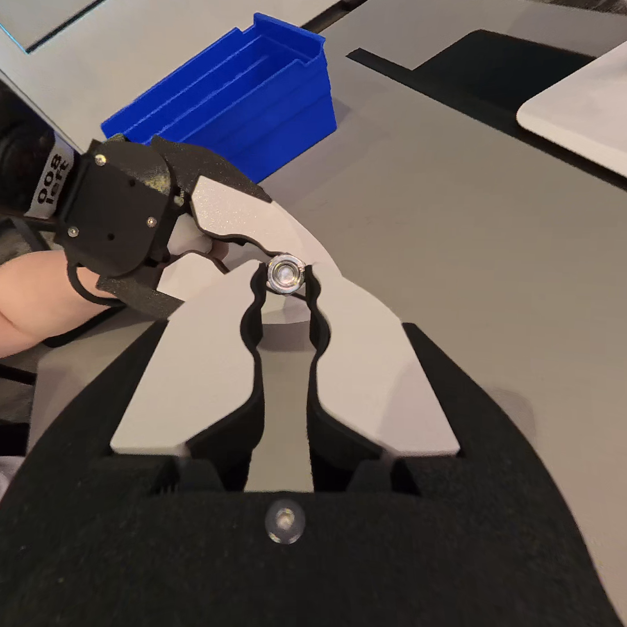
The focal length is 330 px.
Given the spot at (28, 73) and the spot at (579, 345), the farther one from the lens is the spot at (28, 73).
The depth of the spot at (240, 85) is 48 centimetres.
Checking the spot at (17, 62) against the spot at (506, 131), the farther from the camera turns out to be the spot at (17, 62).
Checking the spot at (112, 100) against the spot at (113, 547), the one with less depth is the spot at (113, 547).
